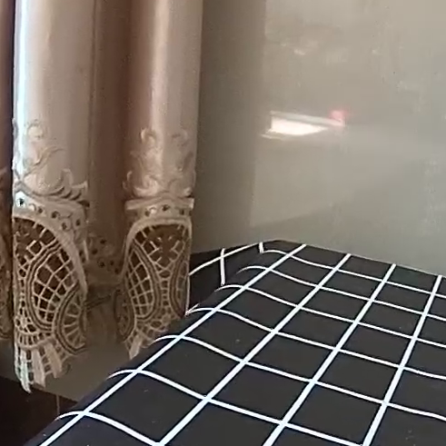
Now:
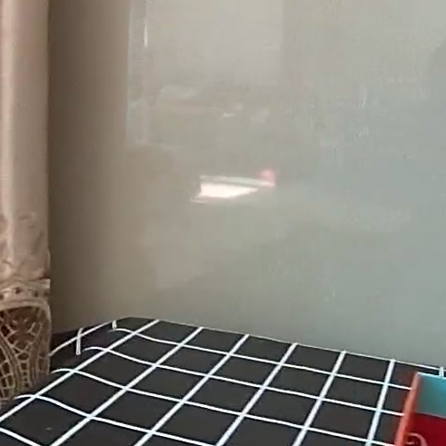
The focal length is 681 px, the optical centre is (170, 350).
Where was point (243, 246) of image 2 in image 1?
[388, 178]
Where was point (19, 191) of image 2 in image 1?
[171, 109]
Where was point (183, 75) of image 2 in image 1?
[335, 8]
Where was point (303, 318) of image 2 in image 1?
out of view
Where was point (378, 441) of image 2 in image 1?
out of view
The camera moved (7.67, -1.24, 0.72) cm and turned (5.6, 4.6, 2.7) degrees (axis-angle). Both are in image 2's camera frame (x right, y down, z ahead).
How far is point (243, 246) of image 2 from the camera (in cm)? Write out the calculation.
Match in image 1: (388, 178)
Lens distortion: too large to triangulate
Estimated depth ≈ 58.2 cm
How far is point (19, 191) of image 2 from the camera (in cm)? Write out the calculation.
Match in image 1: (171, 109)
Lens distortion: too large to triangulate
Estimated depth ≈ 56.0 cm
